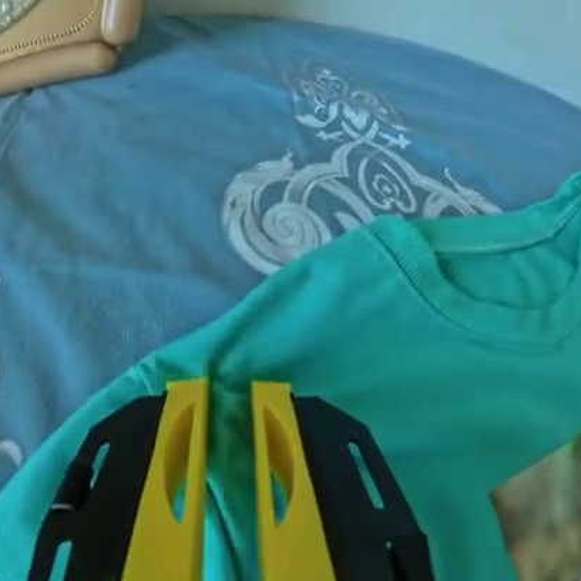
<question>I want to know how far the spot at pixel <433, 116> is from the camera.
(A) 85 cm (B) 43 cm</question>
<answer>(B)</answer>
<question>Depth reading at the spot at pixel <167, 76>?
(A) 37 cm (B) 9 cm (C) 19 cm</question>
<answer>(A)</answer>
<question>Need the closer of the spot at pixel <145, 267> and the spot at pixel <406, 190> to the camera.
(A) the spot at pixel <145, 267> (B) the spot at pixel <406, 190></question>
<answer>(A)</answer>
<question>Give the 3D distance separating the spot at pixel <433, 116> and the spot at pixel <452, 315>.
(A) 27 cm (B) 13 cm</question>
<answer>(A)</answer>
